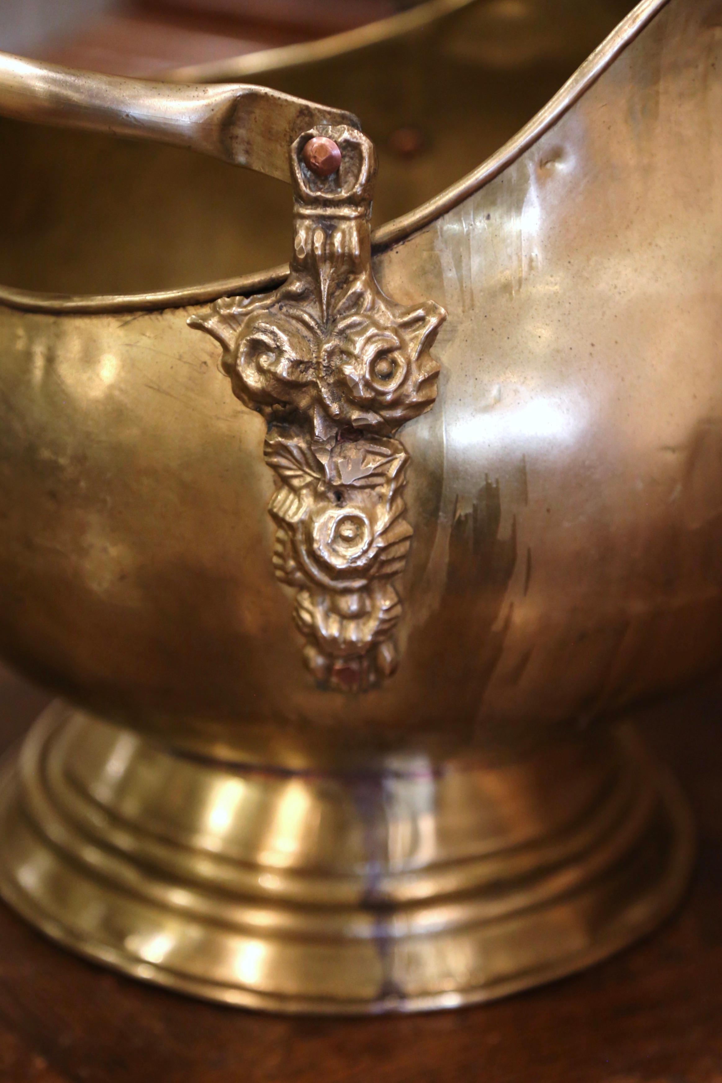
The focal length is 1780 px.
Can you estimate how far point (701,140) is from the rosette ornament at pixel (336,414)?
about 11.3 cm
Say the depth of the rosette ornament at pixel (336,414).
about 40.5 cm
Where along the depth axis is point (552,849), counting from the camera?
about 51.4 cm
What's the distance from my viewpoint to point (228,442)?
about 41.9 cm
Is the separation between point (682,91) and the camera under 80 cm? Yes or no?
yes
